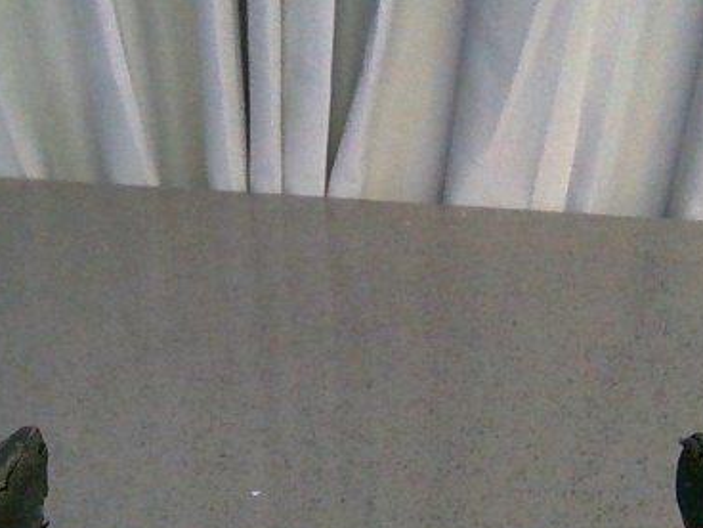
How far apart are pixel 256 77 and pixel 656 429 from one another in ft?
1.314

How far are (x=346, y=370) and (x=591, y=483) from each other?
155 millimetres

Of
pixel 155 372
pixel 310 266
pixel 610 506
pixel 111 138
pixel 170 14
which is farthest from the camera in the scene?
pixel 111 138

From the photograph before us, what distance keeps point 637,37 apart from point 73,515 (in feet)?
1.659

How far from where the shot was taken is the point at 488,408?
443mm

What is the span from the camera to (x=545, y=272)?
1.884ft

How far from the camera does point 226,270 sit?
1.894 ft

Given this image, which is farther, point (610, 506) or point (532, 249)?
point (532, 249)

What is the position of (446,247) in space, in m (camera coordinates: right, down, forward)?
(0.073, -0.012, 0.606)

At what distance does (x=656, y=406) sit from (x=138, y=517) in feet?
0.964

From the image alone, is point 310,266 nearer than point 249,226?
Yes

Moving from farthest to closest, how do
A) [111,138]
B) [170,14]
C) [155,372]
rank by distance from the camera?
[111,138], [170,14], [155,372]

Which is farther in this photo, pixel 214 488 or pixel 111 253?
pixel 111 253

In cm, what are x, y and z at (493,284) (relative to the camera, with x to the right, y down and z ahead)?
(10.2, 1.5, 56.1)

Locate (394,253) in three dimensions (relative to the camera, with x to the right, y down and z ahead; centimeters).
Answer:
(3.3, -0.8, 60.0)

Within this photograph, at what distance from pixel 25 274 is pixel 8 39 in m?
0.239

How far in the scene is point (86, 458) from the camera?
404 mm

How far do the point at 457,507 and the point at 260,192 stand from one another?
1.289 feet

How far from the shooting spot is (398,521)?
369 mm

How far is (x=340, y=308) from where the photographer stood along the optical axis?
0.533 meters

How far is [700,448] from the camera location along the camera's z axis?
98 mm

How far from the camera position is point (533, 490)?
38.8 centimetres

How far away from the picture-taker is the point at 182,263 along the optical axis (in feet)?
1.922
